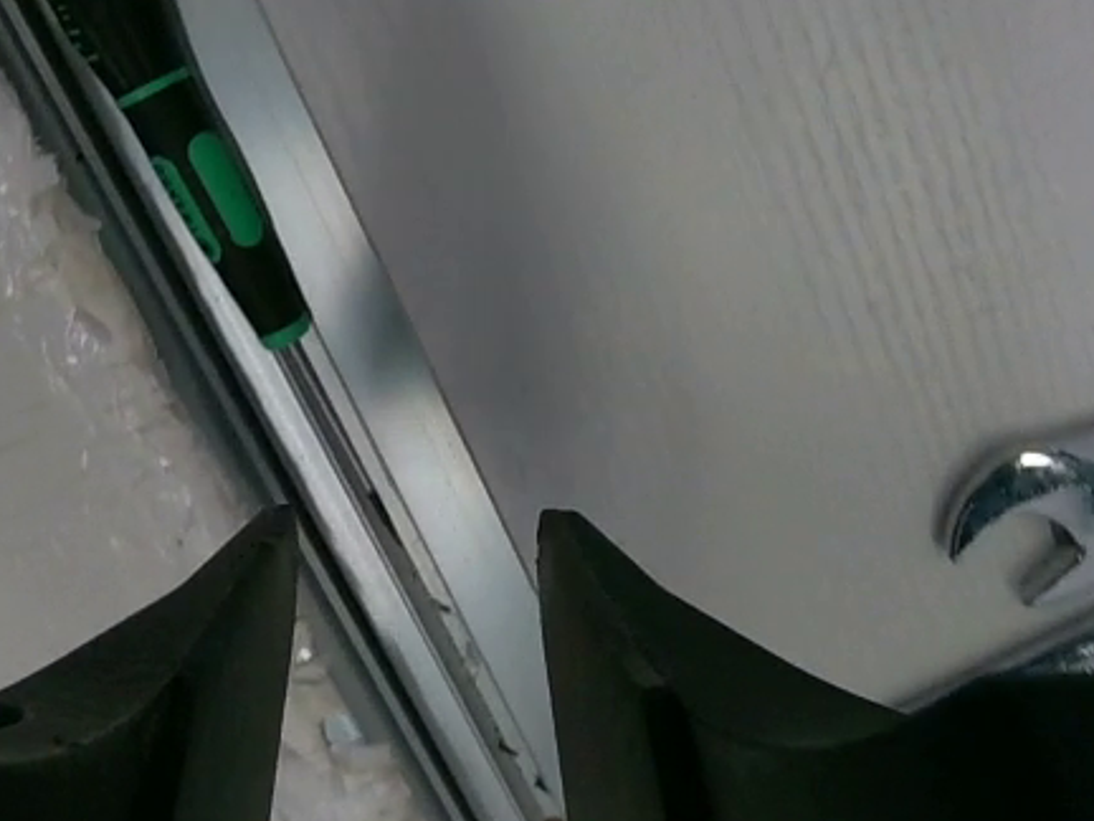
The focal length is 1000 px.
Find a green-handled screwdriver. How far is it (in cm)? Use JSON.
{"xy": [117, 16], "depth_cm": 15.5}
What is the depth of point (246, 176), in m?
0.162
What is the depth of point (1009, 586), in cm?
16.8
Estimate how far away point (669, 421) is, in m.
0.165
